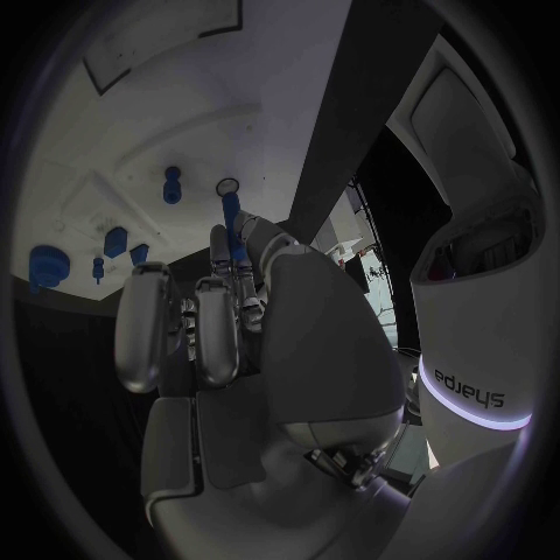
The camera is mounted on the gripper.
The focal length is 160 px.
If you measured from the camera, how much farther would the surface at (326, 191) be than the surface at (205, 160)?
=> 4.8 in.
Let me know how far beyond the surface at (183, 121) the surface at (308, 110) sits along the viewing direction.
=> 1.1 in.
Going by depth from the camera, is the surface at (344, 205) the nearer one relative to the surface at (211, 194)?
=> No.
